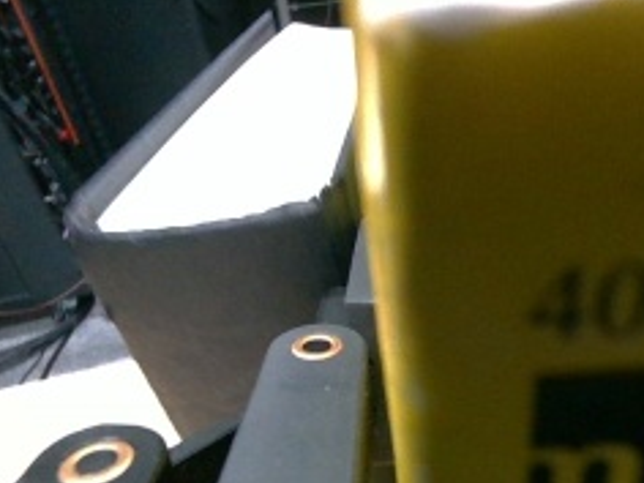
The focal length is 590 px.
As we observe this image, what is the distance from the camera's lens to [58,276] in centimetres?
153.2

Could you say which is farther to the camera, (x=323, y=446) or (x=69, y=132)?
(x=69, y=132)

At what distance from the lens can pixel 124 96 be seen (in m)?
1.74

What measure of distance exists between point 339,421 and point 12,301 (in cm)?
163.6

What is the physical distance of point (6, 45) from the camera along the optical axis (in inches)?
66.51

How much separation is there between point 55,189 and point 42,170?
0.179 ft

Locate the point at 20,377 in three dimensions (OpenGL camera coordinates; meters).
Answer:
(-0.658, -0.306, -1.426)

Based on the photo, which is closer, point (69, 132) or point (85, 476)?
point (85, 476)

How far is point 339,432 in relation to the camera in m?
0.06

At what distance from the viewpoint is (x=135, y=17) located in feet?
5.07

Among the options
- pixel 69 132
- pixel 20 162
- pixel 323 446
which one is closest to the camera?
pixel 323 446

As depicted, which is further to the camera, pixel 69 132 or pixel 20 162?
pixel 69 132

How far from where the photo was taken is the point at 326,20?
179.9cm

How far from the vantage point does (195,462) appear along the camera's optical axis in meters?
0.08

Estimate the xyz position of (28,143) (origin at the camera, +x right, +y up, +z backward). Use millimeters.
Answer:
(-719, 242, -1633)

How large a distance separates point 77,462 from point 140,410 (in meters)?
0.31

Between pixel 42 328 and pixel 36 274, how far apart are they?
0.14 meters

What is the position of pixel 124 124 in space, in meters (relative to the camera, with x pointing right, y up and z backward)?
(-0.546, 0.329, -1.809)

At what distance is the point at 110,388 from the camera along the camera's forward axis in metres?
0.38

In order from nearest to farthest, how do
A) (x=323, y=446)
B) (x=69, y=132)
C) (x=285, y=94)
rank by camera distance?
(x=323, y=446), (x=285, y=94), (x=69, y=132)

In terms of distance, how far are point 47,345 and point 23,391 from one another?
1214 mm

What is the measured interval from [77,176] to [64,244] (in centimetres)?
34.9

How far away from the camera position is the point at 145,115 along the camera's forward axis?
174.2 centimetres
